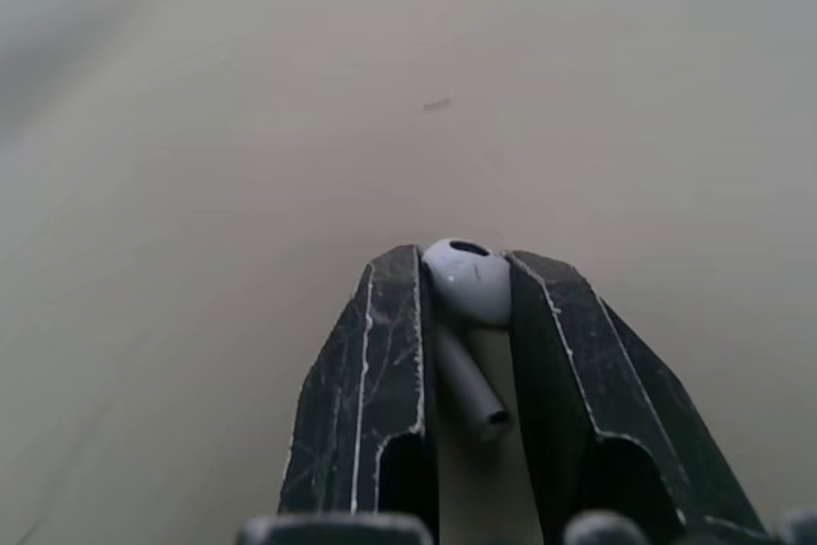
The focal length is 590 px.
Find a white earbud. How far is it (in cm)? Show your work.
Location: (472, 274)
Opposite edges: (423, 260), (510, 297)
Span in the image = sqrt((510 - 423)^2 + (297 - 260)^2) = 95 px
Physical span ≈ 1.5 cm
Distance = focal length * physical span / span in the image = 590 * 1.5 / 95 = 9.3 cm
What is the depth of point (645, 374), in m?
0.065
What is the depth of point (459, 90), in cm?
13.3
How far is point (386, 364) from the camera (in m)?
0.064
